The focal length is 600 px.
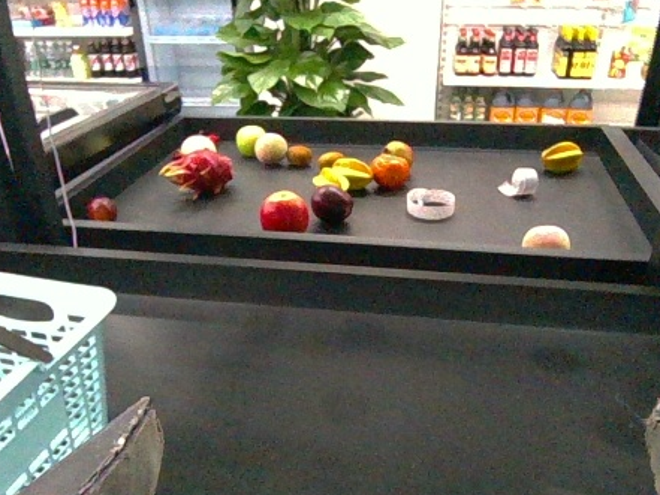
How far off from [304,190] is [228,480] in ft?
2.614

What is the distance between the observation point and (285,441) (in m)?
0.678

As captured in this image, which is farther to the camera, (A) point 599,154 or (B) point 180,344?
(A) point 599,154

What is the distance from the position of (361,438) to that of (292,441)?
7.9cm

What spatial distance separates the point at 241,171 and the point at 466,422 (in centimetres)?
92.4

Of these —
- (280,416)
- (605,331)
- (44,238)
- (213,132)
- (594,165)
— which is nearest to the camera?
(280,416)

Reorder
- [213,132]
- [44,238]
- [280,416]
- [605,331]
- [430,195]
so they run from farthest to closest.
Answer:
[213,132] → [430,195] → [44,238] → [605,331] → [280,416]

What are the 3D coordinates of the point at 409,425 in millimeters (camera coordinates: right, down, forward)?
(94, 211, 695)

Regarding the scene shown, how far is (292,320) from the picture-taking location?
89.7cm

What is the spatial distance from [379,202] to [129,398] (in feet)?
2.255

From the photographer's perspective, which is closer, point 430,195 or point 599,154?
point 430,195

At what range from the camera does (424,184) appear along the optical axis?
1.336 metres

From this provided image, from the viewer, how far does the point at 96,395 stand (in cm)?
60.4

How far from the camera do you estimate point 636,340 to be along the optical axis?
82.6cm

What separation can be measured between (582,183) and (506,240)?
358 mm

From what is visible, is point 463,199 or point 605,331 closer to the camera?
point 605,331

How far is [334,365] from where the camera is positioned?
799 millimetres

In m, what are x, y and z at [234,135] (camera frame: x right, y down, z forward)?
(-0.260, -0.305, 1.649)

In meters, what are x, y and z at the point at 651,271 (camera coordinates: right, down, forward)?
(0.457, 0.034, 0.833)

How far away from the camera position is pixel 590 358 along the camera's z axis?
2.614ft

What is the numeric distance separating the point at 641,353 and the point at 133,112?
1.208 m

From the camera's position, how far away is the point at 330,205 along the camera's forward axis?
3.828 ft

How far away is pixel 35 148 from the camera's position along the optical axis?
99.4cm
